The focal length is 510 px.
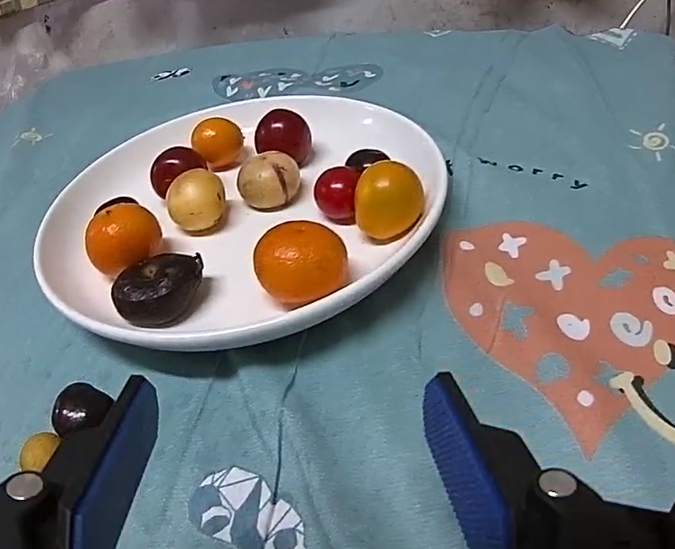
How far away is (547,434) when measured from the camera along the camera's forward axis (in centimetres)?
18.5

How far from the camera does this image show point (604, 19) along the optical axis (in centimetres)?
86.9

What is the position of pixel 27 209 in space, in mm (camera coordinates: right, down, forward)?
(-257, -52, 367)

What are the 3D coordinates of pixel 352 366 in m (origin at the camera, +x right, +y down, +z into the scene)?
(0.007, 0.041, 0.226)

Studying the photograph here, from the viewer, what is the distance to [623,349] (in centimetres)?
20.4

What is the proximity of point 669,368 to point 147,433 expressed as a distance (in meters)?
0.209

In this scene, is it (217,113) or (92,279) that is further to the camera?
(217,113)

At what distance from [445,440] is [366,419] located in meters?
0.103

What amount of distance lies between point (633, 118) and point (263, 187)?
298 millimetres

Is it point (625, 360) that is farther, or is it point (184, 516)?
point (625, 360)

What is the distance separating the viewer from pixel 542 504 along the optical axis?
7.3 cm

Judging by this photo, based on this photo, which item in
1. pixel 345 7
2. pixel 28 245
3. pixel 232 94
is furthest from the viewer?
pixel 345 7

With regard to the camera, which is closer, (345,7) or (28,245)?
(28,245)

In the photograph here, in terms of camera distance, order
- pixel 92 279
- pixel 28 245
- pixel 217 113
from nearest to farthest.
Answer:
pixel 92 279 < pixel 28 245 < pixel 217 113

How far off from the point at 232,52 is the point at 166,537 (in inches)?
22.40

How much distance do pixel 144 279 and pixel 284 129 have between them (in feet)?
0.497

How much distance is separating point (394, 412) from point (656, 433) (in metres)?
0.112

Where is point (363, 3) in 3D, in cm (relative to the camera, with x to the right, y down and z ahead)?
(6.4, -56.1, 96.3)

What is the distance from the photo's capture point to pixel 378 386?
0.216 meters

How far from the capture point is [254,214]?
0.320m

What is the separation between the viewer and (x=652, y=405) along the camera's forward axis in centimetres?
18.1

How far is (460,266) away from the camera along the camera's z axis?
0.868 feet

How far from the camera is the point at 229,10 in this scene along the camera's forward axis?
3.309 ft
